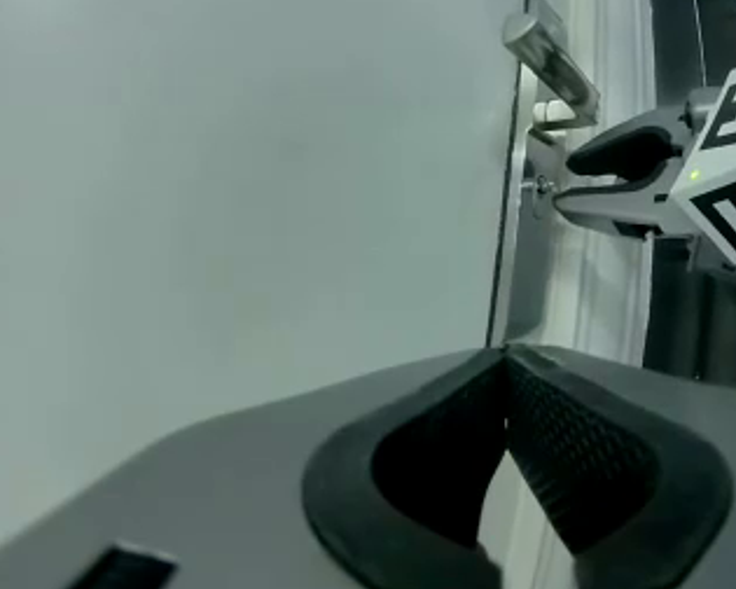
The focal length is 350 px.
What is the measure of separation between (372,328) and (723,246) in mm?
192

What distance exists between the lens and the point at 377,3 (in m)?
0.159

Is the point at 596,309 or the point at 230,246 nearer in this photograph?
the point at 230,246

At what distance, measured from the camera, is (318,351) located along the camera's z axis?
19.4cm

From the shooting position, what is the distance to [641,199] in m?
0.161

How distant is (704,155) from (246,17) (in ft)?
0.728

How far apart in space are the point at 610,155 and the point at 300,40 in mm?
222

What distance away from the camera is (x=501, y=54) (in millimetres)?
217

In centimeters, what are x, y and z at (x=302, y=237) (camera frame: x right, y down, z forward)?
(-3.2, -2.6, 17.6)

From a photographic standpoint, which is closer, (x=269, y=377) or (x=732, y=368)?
(x=269, y=377)

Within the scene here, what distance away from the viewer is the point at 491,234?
0.814 ft

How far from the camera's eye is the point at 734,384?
431mm

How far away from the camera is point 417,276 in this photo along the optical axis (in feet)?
0.717

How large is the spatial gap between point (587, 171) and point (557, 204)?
40 mm

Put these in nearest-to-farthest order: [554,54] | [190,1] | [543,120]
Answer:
[190,1] < [554,54] < [543,120]

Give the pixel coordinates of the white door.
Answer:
(169, 47)

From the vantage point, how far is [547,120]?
23.2cm

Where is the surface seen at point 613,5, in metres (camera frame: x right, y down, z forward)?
(0.267, -0.328, 0.246)
